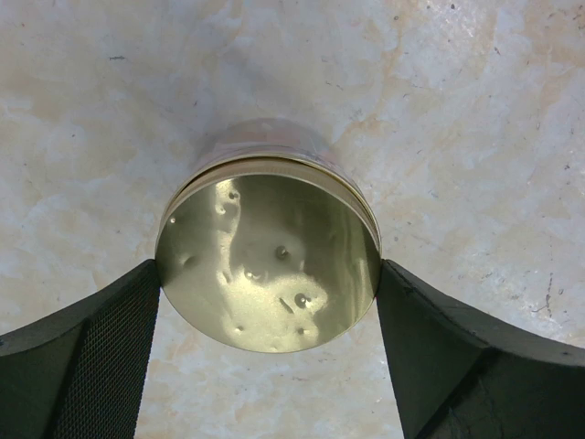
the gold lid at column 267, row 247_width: 0.076 m
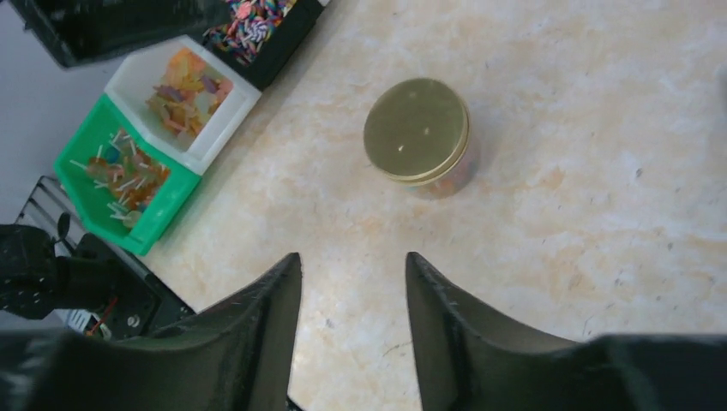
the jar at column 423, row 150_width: 0.107 m
